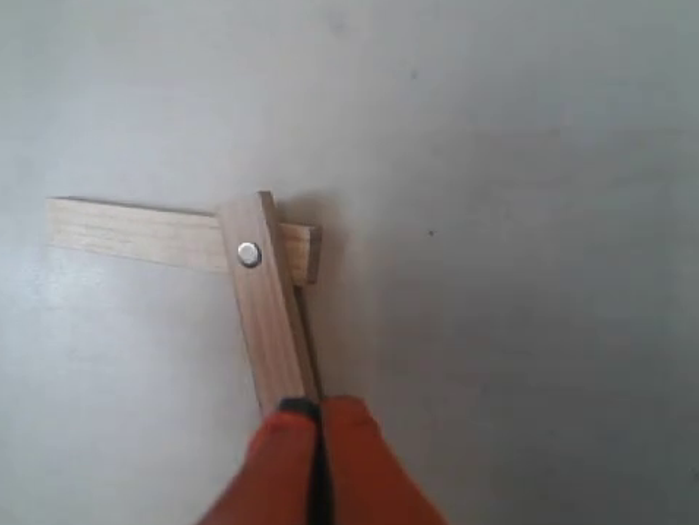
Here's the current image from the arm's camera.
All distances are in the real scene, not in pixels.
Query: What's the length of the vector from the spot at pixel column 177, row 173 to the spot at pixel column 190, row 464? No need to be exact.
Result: 4 in.
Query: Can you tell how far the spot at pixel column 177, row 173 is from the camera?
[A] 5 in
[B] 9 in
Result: [B] 9 in
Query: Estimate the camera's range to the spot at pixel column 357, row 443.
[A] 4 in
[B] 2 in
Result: [A] 4 in
